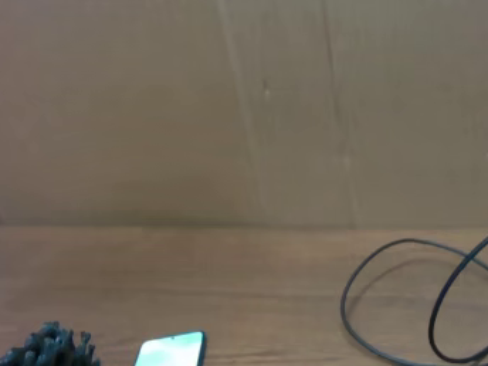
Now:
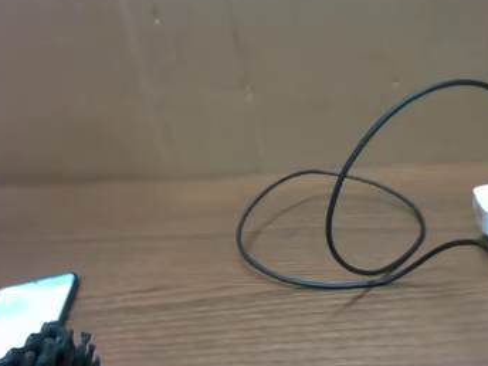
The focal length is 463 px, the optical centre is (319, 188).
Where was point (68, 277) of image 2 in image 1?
[198, 335]
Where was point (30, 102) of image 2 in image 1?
[154, 158]
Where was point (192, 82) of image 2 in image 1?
[295, 147]
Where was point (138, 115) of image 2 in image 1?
[245, 173]
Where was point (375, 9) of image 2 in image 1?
[471, 87]
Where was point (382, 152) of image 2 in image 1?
[472, 215]
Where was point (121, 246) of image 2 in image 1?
[236, 302]
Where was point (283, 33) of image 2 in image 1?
[381, 107]
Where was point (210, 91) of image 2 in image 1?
[311, 155]
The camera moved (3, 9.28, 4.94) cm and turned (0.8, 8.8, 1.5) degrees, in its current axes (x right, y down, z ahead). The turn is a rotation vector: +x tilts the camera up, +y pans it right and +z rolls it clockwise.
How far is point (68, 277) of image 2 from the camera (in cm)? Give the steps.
Same point in image 1: (198, 335)
Lens distortion: small
Corrected for the turn = (198, 335) rotated by (-0.8, -8.8, -1.5) degrees = (122, 355)
Disparity in y = 355 − 277 = 78 px
Pixels from centre = 355 − 188 = 167 px
Depth = (focal length × move down − pixels from centre × move ahead) ÷ disparity = (463 × 9.28 − 167 × 4.94) ÷ 78 = (4296.64 − 824.98) ÷ 78 = 3471.66 ÷ 78 = 44.5 cm
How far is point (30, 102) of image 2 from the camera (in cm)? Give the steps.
Same point in image 1: (154, 158)
Lens distortion: small
Corrected for the turn = (154, 158) rotated by (-0.8, -8.8, -1.5) degrees = (68, 168)
Disparity in y = 168 − 102 = 66 px
Pixels from centre = 168 − 188 = -20 px
Depth = (focal length × move down − pixels from centre × move ahead) ÷ disparity = (463 × 9.28 − (-20) × 4.94) ÷ 66 = (4296.64 − (-98.8)) ÷ 66 = 4395.44 ÷ 66 = 66.6 cm
